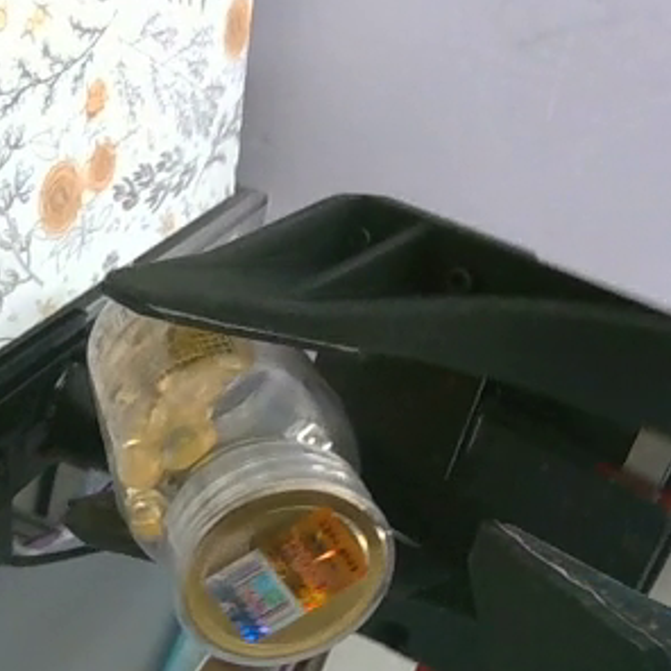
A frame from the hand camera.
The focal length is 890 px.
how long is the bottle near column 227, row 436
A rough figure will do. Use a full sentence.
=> In the real world, the longest dimension of the bottle near column 227, row 436 is about 3 inches.
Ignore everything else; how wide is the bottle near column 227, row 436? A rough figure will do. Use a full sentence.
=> The width across the bottle near column 227, row 436 works out to 2 inches.
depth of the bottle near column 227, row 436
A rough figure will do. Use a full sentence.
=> The range from the camera to the bottle near column 227, row 436 is 6 inches.
